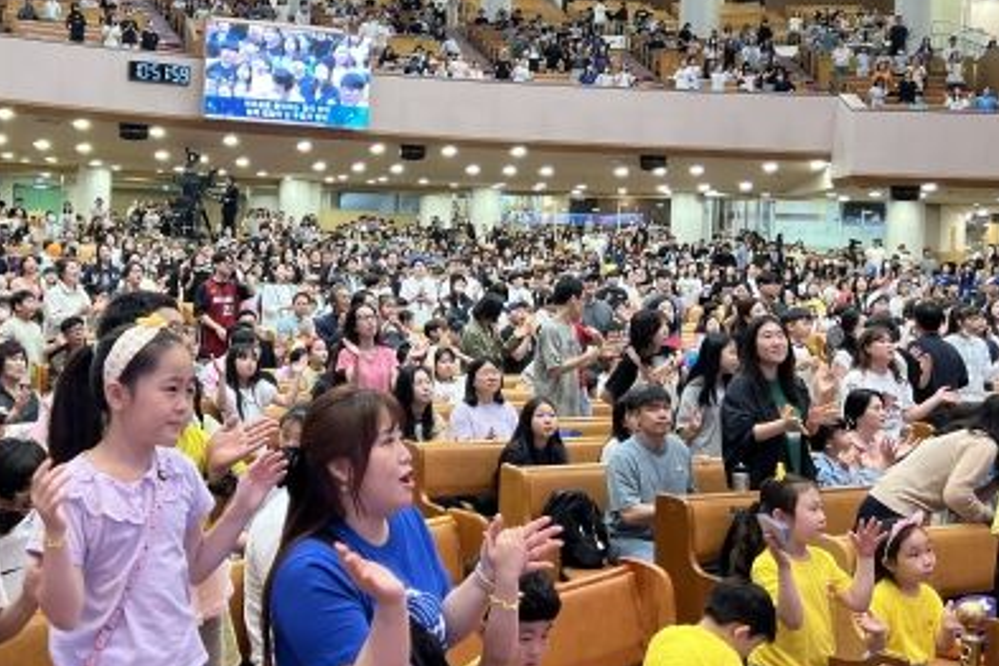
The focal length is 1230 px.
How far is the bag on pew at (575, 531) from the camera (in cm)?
528.9
